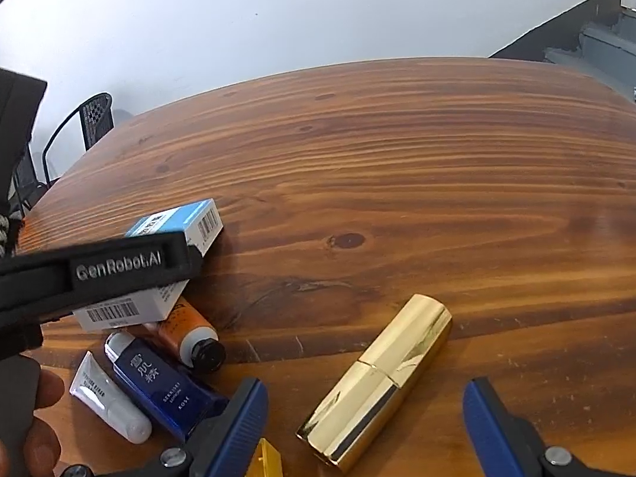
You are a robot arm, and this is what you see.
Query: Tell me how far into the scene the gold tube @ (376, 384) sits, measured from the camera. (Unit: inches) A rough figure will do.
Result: Approximately 5in
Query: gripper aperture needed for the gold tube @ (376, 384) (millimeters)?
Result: Approximately 24mm
